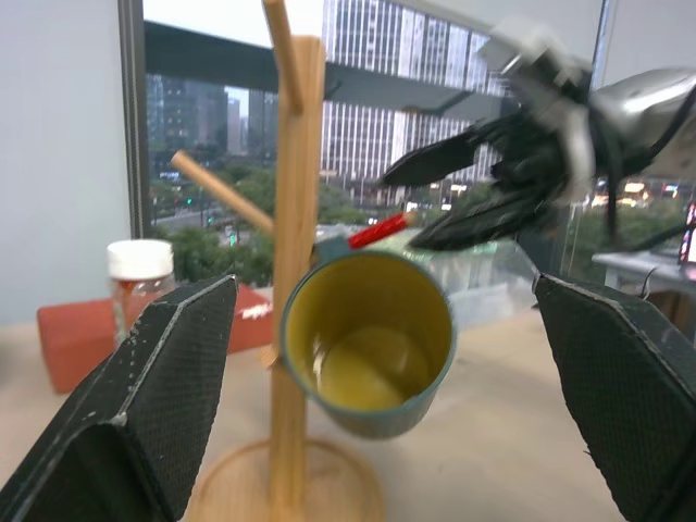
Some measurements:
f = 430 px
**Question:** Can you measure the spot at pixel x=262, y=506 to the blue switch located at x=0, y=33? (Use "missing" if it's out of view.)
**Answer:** missing

